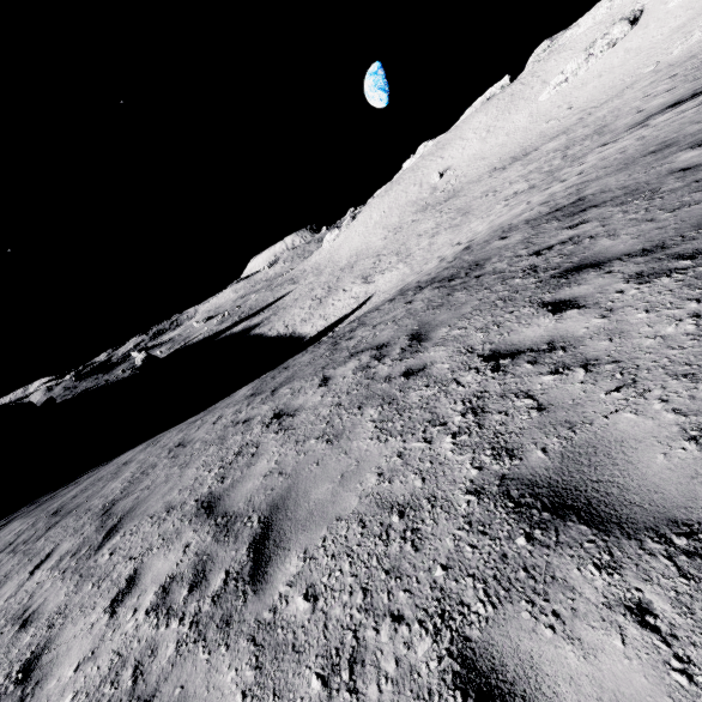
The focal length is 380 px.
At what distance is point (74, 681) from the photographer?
3241 mm

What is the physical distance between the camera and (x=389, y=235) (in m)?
62.3

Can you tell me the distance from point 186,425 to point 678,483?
12.5 meters

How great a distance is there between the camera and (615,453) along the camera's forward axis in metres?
2.34

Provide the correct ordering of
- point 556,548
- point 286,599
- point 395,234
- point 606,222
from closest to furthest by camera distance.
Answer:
point 556,548 < point 286,599 < point 606,222 < point 395,234

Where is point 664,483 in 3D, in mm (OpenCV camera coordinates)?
(1666, 703, 2019)

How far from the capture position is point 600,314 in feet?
12.7

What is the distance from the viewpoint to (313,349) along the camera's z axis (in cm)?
1394

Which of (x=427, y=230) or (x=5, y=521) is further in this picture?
(x=427, y=230)

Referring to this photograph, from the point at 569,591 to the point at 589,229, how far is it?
6.71 m

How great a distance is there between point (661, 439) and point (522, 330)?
239cm

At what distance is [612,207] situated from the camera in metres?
7.23

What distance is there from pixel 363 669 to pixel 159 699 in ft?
5.27

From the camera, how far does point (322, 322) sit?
144 feet

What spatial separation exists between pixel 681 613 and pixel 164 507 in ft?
19.8

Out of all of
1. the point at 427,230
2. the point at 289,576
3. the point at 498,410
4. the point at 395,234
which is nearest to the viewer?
the point at 289,576

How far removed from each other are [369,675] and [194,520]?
342 centimetres

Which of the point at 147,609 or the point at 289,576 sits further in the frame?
the point at 147,609

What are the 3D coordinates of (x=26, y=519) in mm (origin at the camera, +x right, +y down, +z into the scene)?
(-9940, 5165, 11848)

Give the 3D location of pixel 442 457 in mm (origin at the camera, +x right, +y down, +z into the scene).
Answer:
(777, 897, 3236)

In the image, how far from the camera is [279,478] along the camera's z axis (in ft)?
14.7

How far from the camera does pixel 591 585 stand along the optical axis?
1.78m

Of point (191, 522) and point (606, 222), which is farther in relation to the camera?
point (606, 222)
